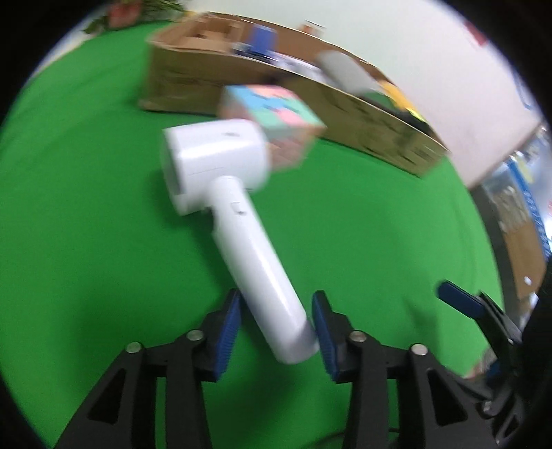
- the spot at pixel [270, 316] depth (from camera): 10 centimetres
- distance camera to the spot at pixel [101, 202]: 11 centimetres
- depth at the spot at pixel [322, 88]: 16 centimetres
